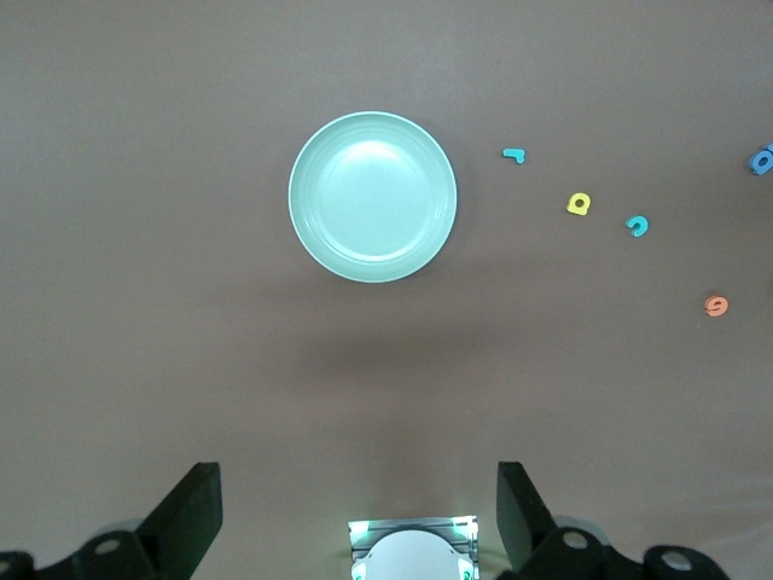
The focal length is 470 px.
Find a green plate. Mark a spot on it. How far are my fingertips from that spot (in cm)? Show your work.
Where the fingertips would meet: pixel (360, 472), depth ≈ 16.4 cm
Green plate: pixel (371, 178), depth ≈ 55.8 cm
Ahead = object depth − fingertip depth = 55.8 − 16.4 = 39.4 cm
Right of the fingertips ≈ -1.2 cm
Down from the fingertips ≈ -20.2 cm
Straight-line distance = √(ahead² + right² + down²) = √(39.4² + (-1.2)² + (-20.2)²) = 44.3 cm
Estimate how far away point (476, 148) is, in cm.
55.3
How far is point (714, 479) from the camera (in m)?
0.68
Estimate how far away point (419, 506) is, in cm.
69.4
